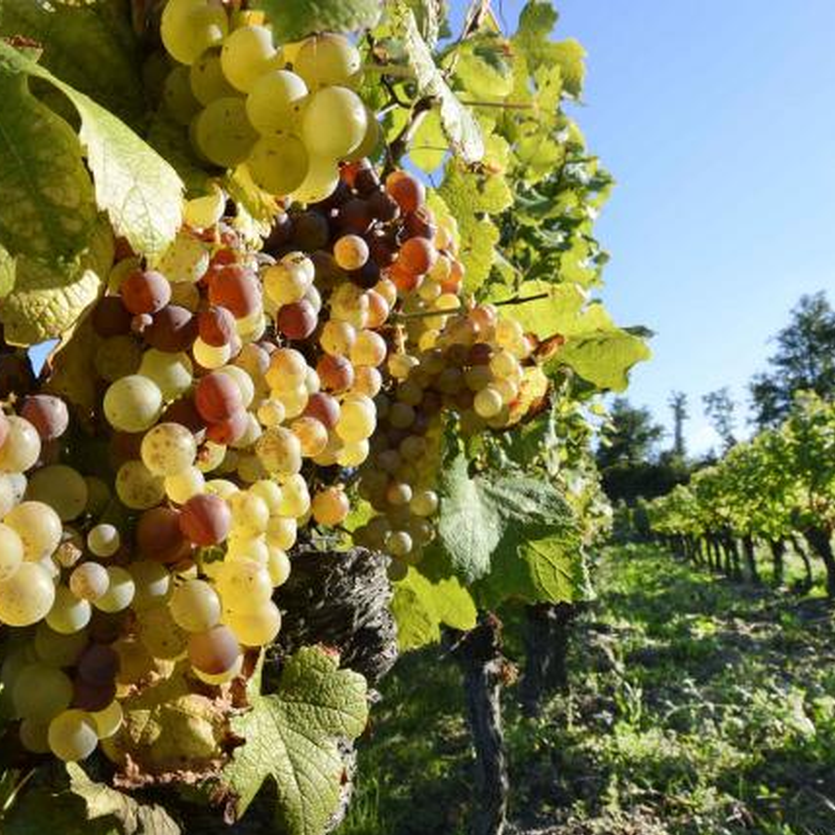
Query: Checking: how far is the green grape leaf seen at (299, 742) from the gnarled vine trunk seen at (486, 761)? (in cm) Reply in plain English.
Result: Roughly 120.3 cm in a straight line.
